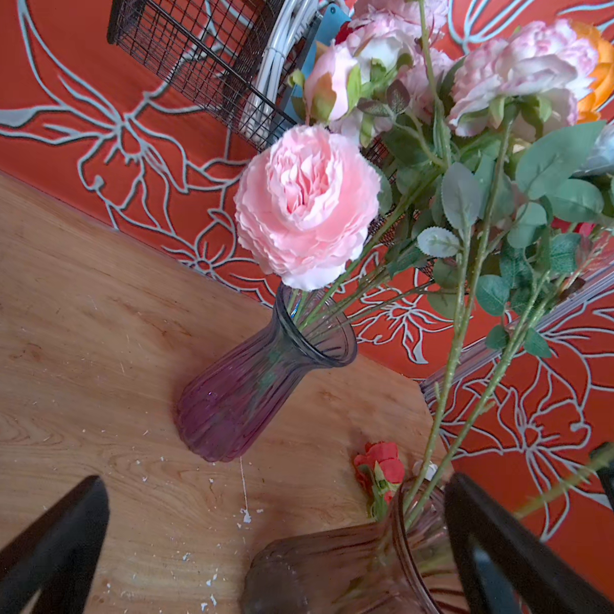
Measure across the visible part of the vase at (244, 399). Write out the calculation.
Actual size ≈ 20.9 cm
Endpoints: (195, 453), (322, 317)
Size in the image = sqrt((322 - 195)^2 + (453 - 317)^2) = 186 px
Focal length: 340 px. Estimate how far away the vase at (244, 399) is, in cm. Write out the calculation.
Depth = focal length * actual size / size in the image = 340 * 20.9 / 186 = 38.2 cm
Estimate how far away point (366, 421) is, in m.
0.668
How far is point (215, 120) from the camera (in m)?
0.501
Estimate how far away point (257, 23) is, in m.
0.395
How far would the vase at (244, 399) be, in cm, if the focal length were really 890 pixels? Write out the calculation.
Depth = focal length * actual size / size in the image = 890 * 20.9 / 186 = 100.0 cm
